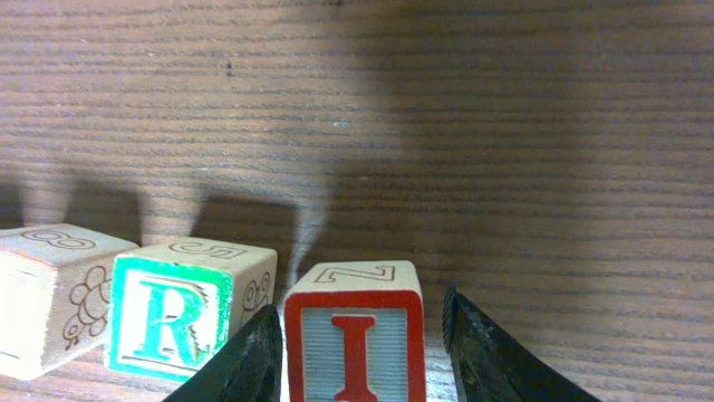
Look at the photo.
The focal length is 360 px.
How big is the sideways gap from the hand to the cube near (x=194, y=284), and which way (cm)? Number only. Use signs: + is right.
-3.6
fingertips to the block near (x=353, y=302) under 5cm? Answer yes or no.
yes
